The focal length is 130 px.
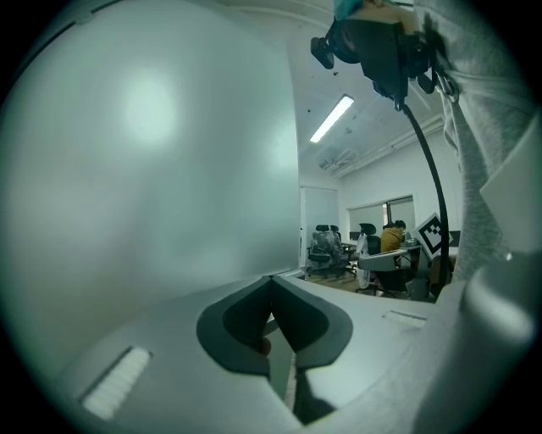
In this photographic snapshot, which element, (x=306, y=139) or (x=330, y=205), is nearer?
(x=306, y=139)

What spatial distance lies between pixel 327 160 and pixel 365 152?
1106 mm

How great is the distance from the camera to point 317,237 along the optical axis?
304.9 centimetres

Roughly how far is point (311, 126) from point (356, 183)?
2.05 m

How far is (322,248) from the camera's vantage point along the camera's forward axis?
294.0 cm

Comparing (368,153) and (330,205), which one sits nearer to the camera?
(368,153)

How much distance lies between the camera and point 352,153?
9.298 ft

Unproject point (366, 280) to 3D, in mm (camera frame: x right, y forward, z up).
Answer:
(1331, 1396, -940)

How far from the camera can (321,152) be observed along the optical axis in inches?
127.31

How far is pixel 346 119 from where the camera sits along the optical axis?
2065 mm

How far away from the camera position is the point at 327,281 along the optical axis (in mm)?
2248

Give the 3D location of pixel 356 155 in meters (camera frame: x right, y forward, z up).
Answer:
(2.311, 2.839, 1.547)

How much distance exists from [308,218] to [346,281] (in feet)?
6.04

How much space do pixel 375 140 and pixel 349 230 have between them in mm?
2669

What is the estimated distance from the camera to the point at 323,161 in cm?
350.7

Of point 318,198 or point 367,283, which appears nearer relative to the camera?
point 367,283

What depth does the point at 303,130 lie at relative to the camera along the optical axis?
285.0cm
